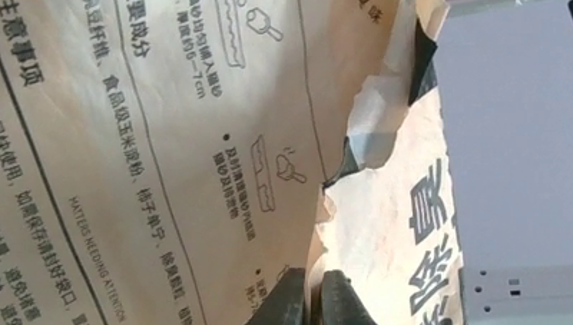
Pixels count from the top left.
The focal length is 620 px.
Kindly provide the distance between the spot at pixel (311, 161) and the spot at pixel (62, 113). (Unit: mm) Number only.
Answer:
66
Is the spot at pixel (484, 73) in front of the spot at pixel (311, 161), as seen from the camera? Return a boolean.
Answer:
false
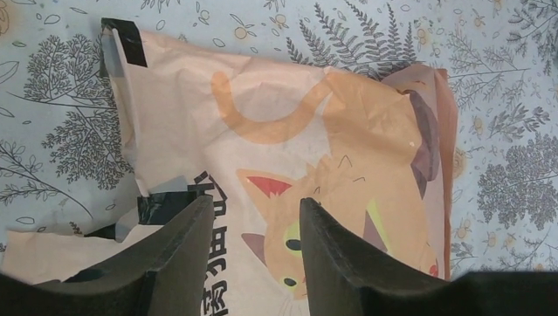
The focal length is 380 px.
Kindly provide the distance between the spot at pixel (239, 87) and the spot at pixel (106, 134). (Unit: mm) Number only.
Answer:
83
Is the spot at pixel (454, 45) in front of the spot at pixel (273, 218), as seen from the camera? Return a boolean.
Answer:
false
